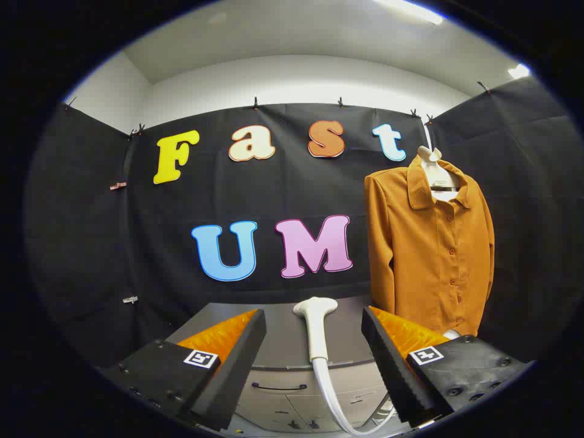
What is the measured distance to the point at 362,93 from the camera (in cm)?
112.1

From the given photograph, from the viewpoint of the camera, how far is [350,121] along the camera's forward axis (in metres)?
1.07

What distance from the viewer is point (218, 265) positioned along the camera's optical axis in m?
0.94

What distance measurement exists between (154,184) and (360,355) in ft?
4.03

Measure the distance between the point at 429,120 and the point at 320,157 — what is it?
1.05 meters

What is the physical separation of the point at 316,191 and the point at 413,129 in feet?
3.16

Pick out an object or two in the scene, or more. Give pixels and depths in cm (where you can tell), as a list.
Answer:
- orange-brown shirt [431,243]: 41.6 cm
- pale hanger [437,173]
- grey desk [285,340]: 36.9 cm
- pale ribbed hose [328,389]

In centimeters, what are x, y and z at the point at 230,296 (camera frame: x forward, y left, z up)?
(93.4, 33.2, -45.6)

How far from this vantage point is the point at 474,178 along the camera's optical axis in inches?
30.31

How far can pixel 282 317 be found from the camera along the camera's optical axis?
49.3cm

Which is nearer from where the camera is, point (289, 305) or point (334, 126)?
point (289, 305)

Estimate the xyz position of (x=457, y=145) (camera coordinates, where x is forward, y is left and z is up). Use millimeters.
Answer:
(870, -1049, 574)

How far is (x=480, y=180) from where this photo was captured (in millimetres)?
721

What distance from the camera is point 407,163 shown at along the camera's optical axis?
1.08 meters

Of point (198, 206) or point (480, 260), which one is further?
point (198, 206)

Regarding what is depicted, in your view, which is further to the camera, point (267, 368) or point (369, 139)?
point (369, 139)

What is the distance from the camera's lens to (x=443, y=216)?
16.42 inches

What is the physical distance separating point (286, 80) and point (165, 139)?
0.92 metres
